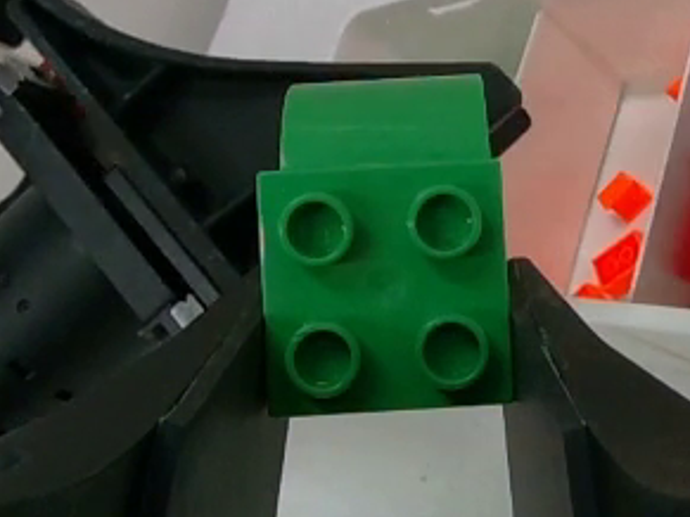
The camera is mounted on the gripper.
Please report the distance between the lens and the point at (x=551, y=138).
about 0.385m
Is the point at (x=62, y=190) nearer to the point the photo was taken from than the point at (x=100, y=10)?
yes
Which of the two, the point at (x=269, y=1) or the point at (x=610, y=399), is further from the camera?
the point at (x=269, y=1)
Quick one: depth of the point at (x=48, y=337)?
about 0.240m
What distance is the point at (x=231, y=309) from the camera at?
about 0.124m
